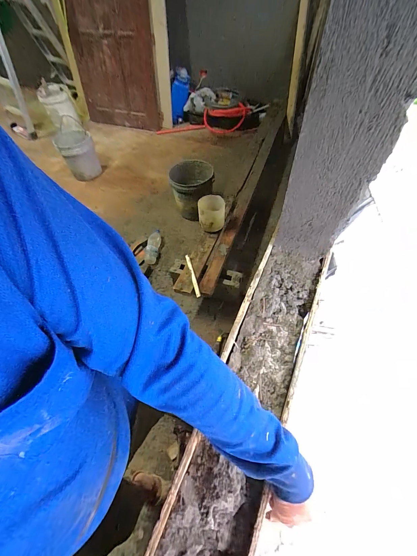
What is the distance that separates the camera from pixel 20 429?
0.181 m

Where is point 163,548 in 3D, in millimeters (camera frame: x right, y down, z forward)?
(-58, 352, 330)

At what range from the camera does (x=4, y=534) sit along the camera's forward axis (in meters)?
0.196

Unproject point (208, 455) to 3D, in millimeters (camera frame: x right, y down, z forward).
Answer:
(0, 279, 398)

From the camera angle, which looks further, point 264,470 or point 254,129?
point 254,129

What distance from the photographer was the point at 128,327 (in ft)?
0.773

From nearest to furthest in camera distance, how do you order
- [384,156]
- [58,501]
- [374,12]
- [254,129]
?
[58,501] → [374,12] → [384,156] → [254,129]

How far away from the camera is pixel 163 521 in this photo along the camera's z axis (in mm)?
337

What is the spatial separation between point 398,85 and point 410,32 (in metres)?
0.047

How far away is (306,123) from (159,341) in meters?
0.380

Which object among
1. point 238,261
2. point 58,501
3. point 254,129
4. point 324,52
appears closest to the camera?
point 58,501

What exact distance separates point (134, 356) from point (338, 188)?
41.5 centimetres

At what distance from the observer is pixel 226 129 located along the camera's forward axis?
2.481 meters

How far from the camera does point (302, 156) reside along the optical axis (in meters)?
0.419

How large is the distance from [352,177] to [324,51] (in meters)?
0.175

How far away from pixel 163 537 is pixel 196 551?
47 mm

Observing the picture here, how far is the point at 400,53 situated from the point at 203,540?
65.3 cm

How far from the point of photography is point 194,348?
0.273 m

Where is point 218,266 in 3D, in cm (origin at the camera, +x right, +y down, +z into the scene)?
(5.5, -6.4, 139.5)

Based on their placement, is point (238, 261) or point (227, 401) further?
point (238, 261)

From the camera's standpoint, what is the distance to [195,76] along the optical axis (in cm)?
225.5

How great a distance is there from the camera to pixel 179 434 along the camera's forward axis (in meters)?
0.975
